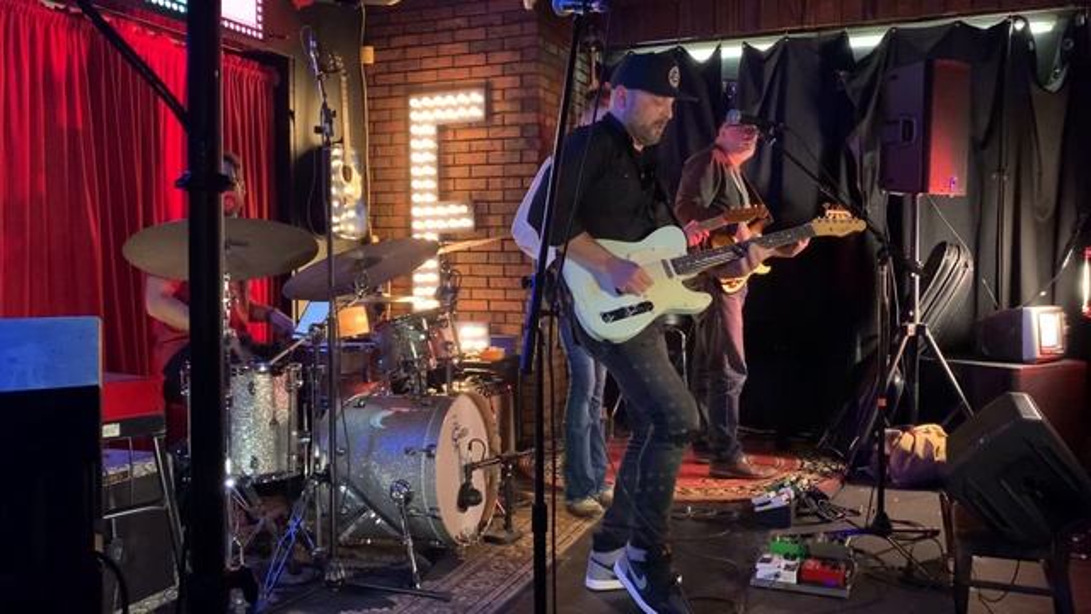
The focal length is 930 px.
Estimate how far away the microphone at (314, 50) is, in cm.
366.8
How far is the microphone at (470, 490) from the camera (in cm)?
369.5
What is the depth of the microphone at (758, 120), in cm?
396.1
